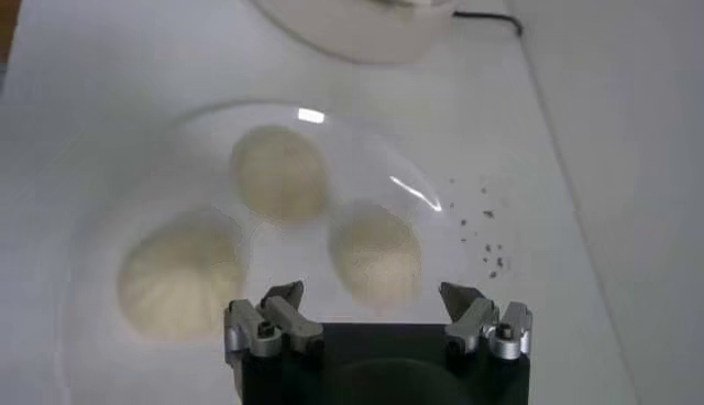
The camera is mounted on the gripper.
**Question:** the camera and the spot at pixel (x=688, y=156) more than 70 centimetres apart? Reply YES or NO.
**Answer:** NO

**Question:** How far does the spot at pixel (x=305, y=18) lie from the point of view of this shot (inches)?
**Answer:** roughly 13.9 inches

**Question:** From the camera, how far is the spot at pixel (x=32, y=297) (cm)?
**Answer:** roughly 24.0 centimetres

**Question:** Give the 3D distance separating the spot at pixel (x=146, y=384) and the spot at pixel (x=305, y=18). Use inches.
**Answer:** roughly 13.2 inches

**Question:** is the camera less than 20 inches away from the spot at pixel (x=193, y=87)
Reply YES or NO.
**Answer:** YES

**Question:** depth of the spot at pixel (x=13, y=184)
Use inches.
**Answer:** roughly 10.2 inches

